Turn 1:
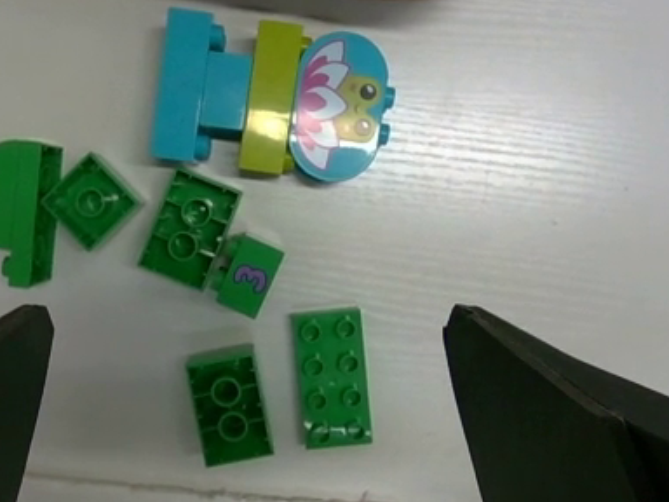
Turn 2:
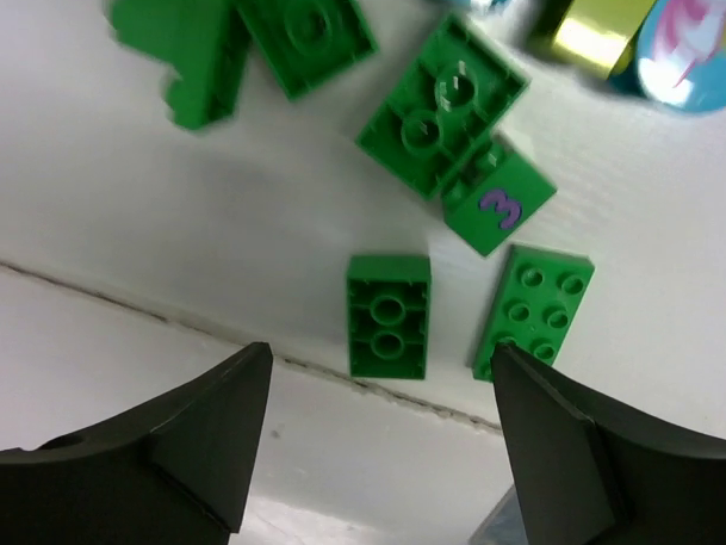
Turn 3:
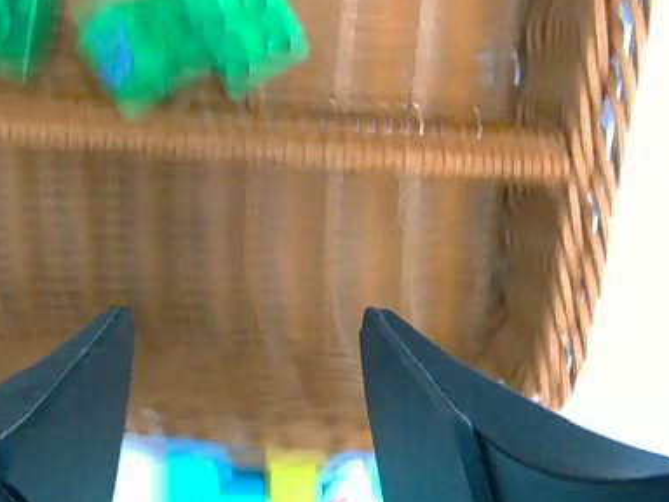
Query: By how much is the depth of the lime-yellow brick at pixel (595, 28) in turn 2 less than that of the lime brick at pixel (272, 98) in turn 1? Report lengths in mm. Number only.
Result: 166
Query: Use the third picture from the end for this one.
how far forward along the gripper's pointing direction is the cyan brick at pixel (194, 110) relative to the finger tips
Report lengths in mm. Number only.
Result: 144
